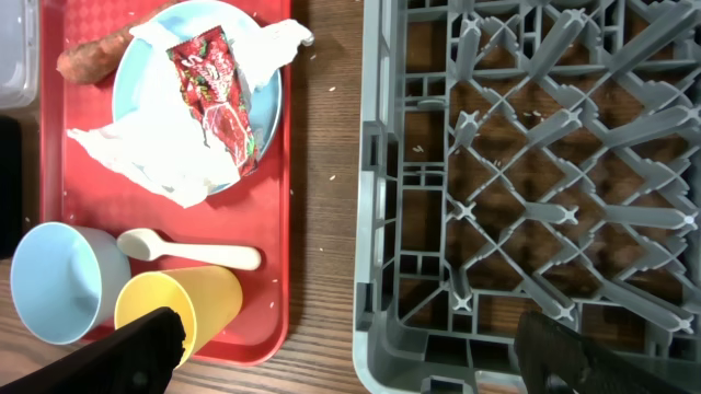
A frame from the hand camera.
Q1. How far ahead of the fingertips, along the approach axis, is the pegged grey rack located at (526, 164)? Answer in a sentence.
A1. That'd be 0.192 metres.

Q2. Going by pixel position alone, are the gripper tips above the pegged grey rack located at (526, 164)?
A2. No.

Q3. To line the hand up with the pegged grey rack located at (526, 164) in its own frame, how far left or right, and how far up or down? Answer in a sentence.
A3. It's 0.139 metres to the right and 0.022 metres down in the gripper's frame.

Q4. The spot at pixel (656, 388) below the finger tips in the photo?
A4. Yes.

